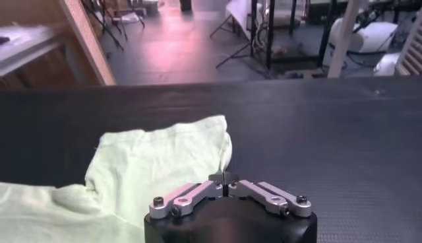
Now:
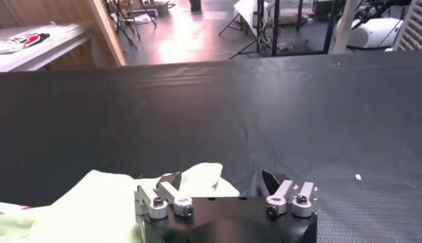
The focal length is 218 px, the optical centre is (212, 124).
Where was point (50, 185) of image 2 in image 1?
out of view
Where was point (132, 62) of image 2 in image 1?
[117, 65]
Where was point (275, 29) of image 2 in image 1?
[270, 32]
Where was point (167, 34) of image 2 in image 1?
[156, 34]
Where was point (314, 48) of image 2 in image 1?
[308, 52]
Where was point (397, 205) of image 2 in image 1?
out of view
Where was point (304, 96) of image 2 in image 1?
[343, 149]
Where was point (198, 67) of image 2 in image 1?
[189, 93]
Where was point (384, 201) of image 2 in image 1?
out of view
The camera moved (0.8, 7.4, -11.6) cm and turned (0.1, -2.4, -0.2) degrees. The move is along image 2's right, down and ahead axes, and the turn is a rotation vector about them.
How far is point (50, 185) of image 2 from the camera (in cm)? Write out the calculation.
Match in image 1: out of view, so can't triangulate
Estimated depth ≈ 27.0 cm
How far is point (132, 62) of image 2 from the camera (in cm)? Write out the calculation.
Match in image 1: (117, 65)
Lens distortion: small
With the camera's turn undone = (117, 65) rotated by (-0.1, 2.4, 0.2) degrees = (128, 66)
Parallax in x = 128 − 132 = -4 px, too small to triangulate
Estimated depth ≈ 282.9 cm
